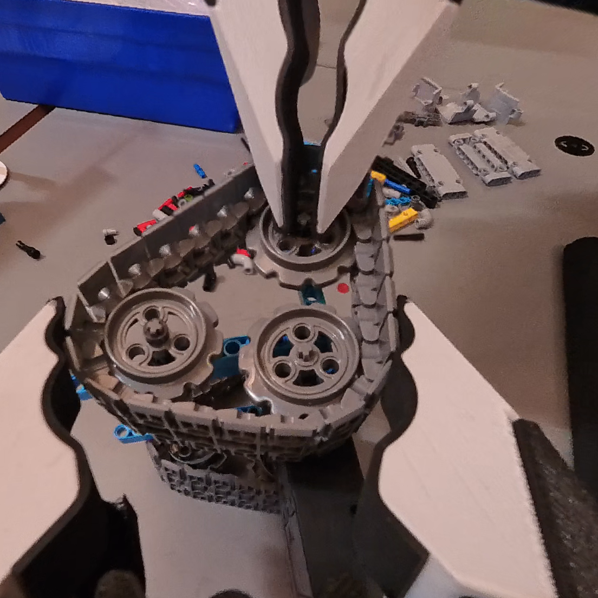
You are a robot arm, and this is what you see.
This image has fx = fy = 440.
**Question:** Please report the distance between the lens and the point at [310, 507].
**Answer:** Approx. 131 millimeters.

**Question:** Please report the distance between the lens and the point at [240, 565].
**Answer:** Approx. 201 millimeters.

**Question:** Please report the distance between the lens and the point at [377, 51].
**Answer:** Approx. 121 millimeters.

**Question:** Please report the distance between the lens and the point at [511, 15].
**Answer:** Approx. 713 millimeters.

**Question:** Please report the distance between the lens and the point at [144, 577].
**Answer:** Approx. 191 millimeters.

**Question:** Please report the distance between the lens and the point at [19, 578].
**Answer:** Approx. 51 millimeters.

